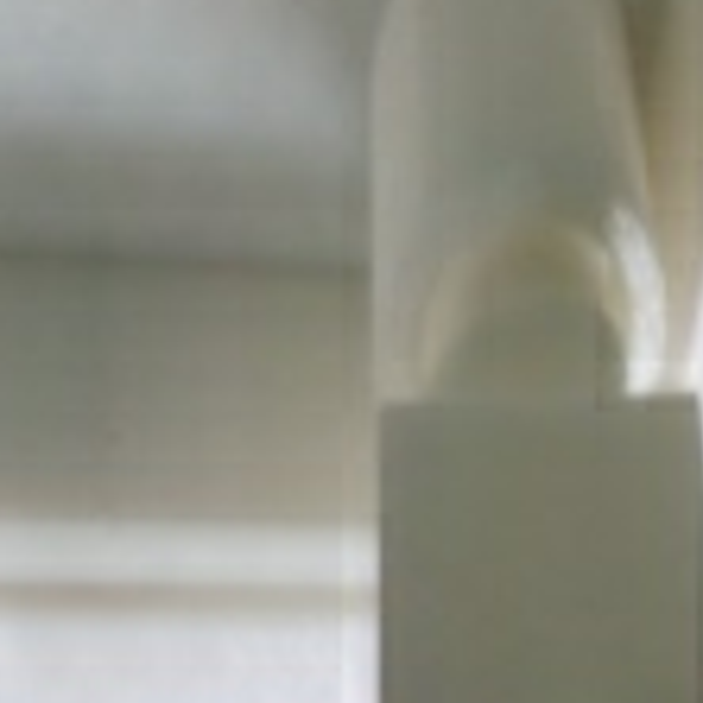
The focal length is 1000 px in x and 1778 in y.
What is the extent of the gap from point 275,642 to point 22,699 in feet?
0.116

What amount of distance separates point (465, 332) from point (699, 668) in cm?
3.1

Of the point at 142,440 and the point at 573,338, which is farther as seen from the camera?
the point at 142,440

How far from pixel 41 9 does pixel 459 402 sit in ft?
0.203

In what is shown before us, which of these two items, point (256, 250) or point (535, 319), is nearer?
point (535, 319)

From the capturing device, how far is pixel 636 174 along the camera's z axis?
0.111m

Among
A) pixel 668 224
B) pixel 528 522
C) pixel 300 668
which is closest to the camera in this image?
pixel 528 522

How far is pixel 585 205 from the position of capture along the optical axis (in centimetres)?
10.4

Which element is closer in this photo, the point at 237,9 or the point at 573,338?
the point at 573,338

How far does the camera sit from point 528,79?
10.8cm

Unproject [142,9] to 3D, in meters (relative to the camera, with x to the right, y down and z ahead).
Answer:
(-0.025, -0.023, 0.126)

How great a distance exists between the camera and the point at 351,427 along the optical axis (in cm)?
13.4

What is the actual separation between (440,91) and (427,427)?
27mm

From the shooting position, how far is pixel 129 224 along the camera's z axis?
140 millimetres

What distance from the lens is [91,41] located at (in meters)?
0.128

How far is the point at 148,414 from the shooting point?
134 mm

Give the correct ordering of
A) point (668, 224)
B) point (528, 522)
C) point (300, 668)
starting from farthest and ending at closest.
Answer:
point (300, 668)
point (668, 224)
point (528, 522)

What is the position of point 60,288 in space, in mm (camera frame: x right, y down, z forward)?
(-39, -5, 141)

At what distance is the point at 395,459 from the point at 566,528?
0.016 meters

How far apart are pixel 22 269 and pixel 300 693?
1.97 inches

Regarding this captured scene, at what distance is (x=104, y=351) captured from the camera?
137 millimetres

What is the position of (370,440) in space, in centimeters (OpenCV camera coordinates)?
(0.3, 0.7, 13.3)

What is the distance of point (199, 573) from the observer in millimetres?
130
